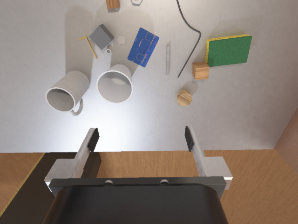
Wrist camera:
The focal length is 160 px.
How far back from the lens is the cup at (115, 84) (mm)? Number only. 464
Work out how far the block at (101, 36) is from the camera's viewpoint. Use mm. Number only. 369
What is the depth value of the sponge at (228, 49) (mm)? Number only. 388
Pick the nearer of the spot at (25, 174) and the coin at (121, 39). coin at (121, 39)
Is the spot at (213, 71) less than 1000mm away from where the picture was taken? Yes.
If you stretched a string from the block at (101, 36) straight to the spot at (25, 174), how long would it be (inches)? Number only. 91.8
